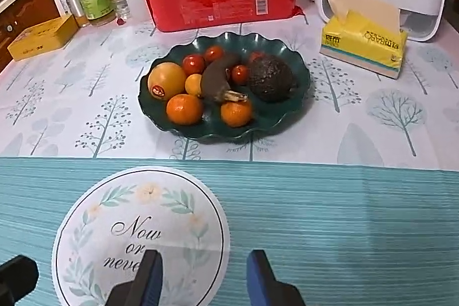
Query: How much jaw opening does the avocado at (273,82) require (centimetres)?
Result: About 6.3cm, judging by the image.
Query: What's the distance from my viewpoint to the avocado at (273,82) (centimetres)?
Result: 35.0cm.
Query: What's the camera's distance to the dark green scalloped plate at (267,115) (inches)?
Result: 14.8in from the camera.
